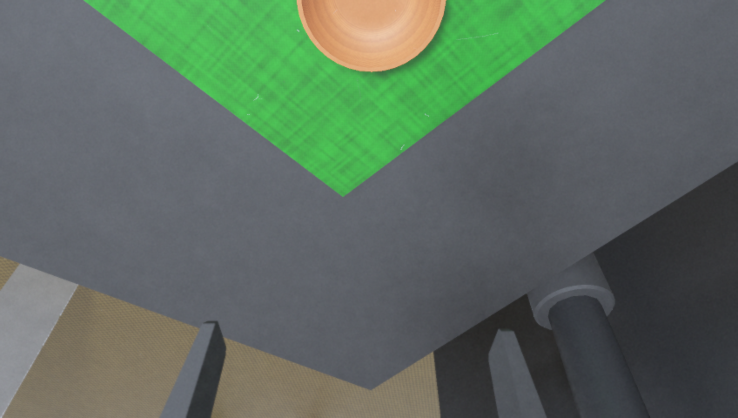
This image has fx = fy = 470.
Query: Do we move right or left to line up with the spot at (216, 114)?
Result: left
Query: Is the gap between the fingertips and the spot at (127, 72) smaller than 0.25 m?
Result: no
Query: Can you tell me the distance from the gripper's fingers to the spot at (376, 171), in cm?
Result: That's about 31.8 cm.
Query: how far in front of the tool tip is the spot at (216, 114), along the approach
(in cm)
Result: Something like 27.5 cm.
